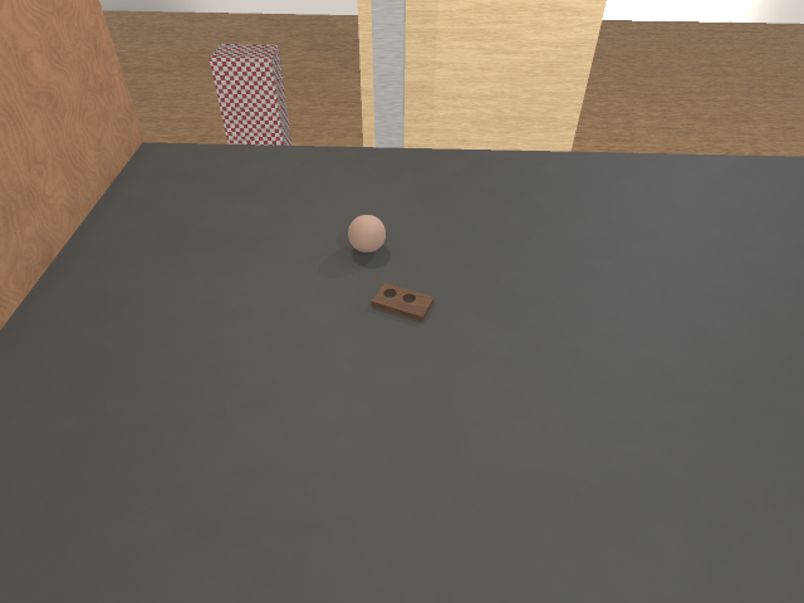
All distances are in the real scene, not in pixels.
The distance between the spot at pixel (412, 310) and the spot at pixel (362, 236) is 15 centimetres.
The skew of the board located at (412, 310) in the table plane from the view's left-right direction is 23°.
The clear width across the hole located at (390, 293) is 2 centimetres.
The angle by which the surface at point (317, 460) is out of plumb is 90°.
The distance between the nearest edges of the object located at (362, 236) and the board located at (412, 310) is 7 centimetres.
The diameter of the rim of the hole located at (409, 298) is 2 centimetres.
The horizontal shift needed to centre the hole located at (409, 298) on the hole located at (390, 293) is 3 centimetres.
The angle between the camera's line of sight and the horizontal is 43°.
